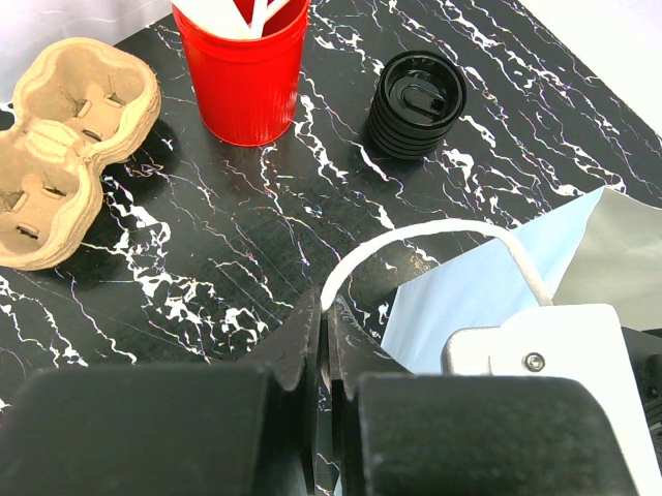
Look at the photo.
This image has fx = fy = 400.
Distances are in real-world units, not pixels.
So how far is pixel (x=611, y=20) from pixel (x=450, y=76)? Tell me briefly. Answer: 31.5 cm
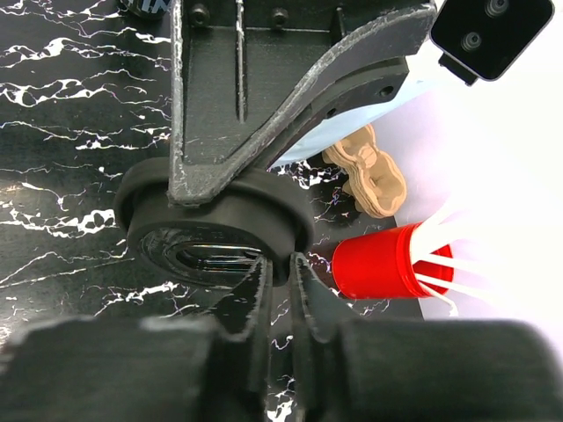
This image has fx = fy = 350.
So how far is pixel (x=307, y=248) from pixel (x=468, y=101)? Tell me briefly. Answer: 52.3 cm
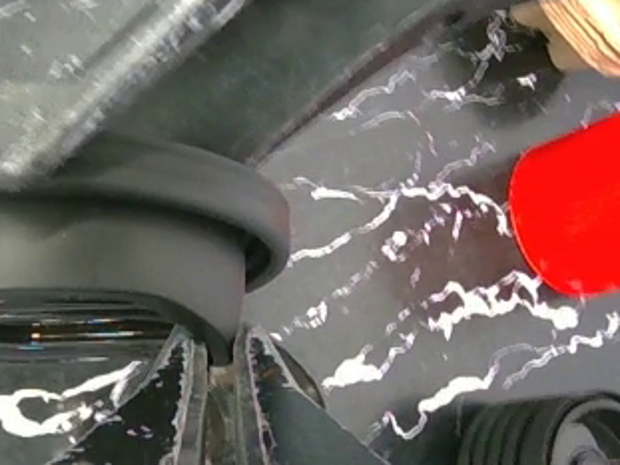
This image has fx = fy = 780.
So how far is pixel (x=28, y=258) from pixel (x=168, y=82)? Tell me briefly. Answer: 4.9 cm
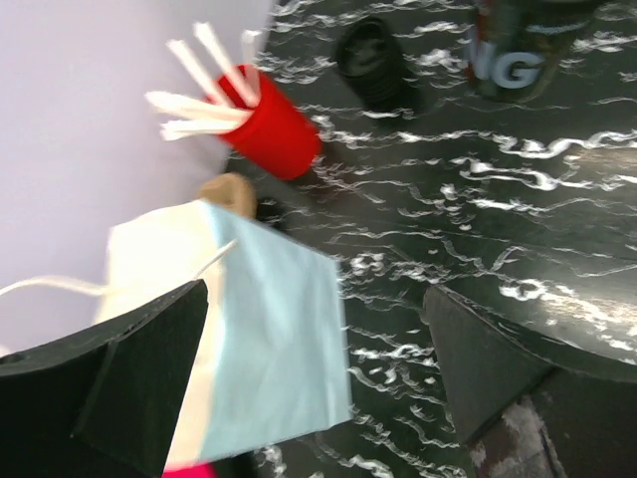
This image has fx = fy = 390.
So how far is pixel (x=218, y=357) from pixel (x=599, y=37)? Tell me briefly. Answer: 55.2 cm
